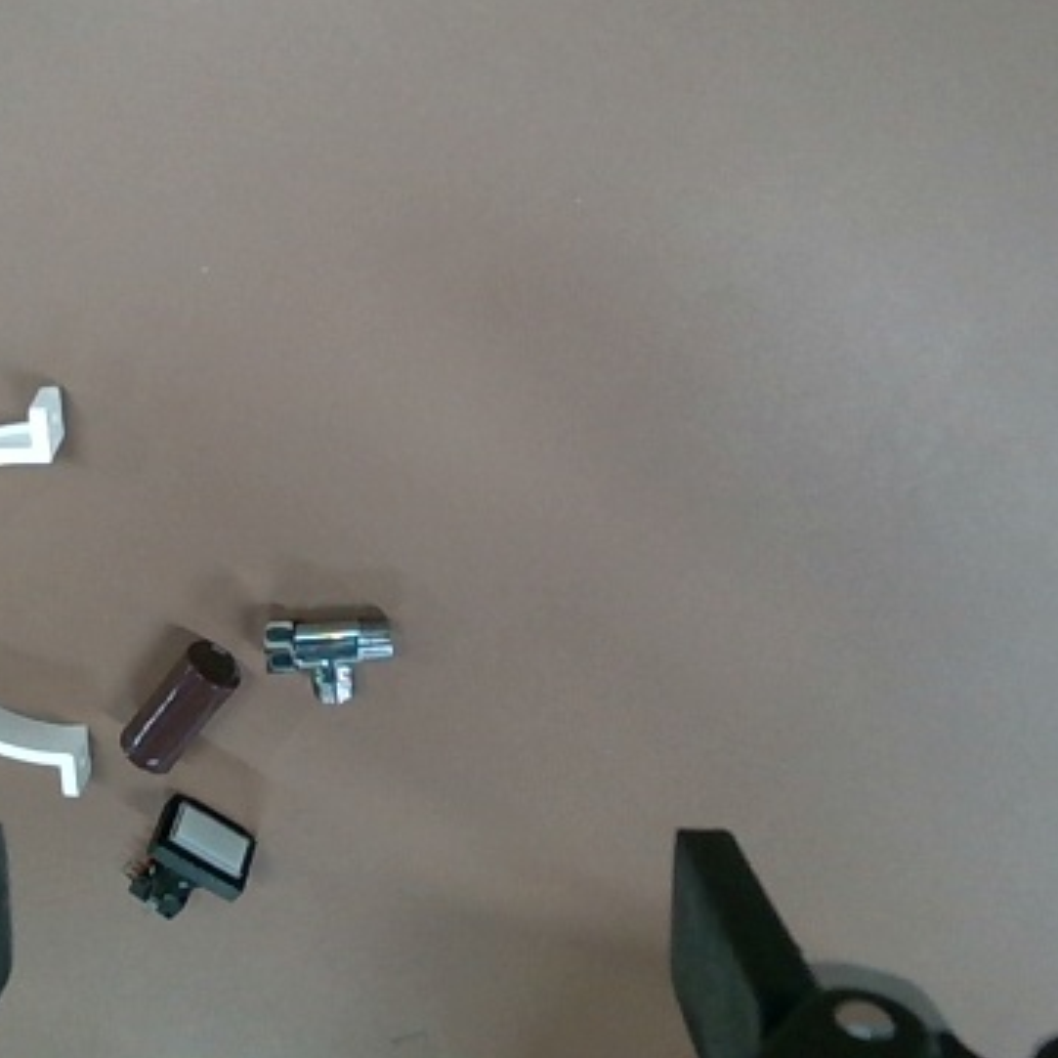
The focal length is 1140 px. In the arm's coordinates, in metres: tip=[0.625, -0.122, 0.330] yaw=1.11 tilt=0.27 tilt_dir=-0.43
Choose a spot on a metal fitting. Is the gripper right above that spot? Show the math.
Metal fitting: pixel (326, 649)
Where the gripper would land: (376, 336)
Gap right in the picture ~ -0.027 m
Gap up in the picture ~ -0.141 m
Picture right, in the arm's axes = (cos(yaw), sin(yaw)) = (cos(1.11), sin(1.11)) = (0.445, 0.896)
Picture up, in the arm's axes = (-sin(yaw), cos(yaw)) = (-0.896, 0.445)
Move = gap right * picture right + gap up * picture up = -0.027 * (0.445, 0.896) + (-0.141) * (-0.896, 0.445) = (0.114, -0.087) m
Target = tip + move = (0.625, -0.122) + (0.114, -0.087) = (0.739, -0.209) m
Distance to move = sqrt(0.114**2 + (-0.087)**2) = 0.143 m
Lined up (within 0.02 m)? 0.143 >= 0.02, so no
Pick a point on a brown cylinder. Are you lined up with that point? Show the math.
Brown cylinder: pixel (203, 678)
Where the gripper would land: (376, 336)
Gap right in the picture ~ -0.083 m
Gap up in the picture ~ -0.152 m
Picture right, in the arm's axes = (cos(yaw), sin(yaw)) = (cos(1.11), sin(1.11)) = (0.445, 0.896)
Picture up, in the arm's axes = (-sin(yaw), cos(yaw)) = (-0.896, 0.445)
Move = gap right * picture right + gap up * picture up = -0.083 * (0.445, 0.896) + (-0.152) * (-0.896, 0.445) = (0.099, -0.142) m
Target = tip + move = (0.625, -0.122) + (0.099, -0.142) = (0.724, -0.264) m
Distance to move = sqrt(0.099**2 + (-0.142)**2) = 0.173 m
Lined up (within 0.02 m)? 0.173 >= 0.02, so no
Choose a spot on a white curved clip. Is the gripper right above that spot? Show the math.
White curved clip: pixel (27, 444)
Where the gripper would land: (376, 336)
Gap right in the picture ~ -0.148 m
Gap up in the picture ~ -0.039 m
Picture right, in the arm's axes = (cos(yaw), sin(yaw)) = (cos(1.11), sin(1.11)) = (0.445, 0.896)
Picture up, in the arm's axes = (-sin(yaw), cos(yaw)) = (-0.896, 0.445)
Move = gap right * picture right + gap up * picture up = -0.148 * (0.445, 0.896) + (-0.039) * (-0.896, 0.445) = (-0.031, -0.150) m
Target = tip + move = (0.625, -0.122) + (-0.031, -0.150) = (0.594, -0.272) m
Distance to move = sqrt((-0.031)**2 + (-0.150)**2) = 0.153 m
Lined up (within 0.02 m)? 0.153 >= 0.02, so no
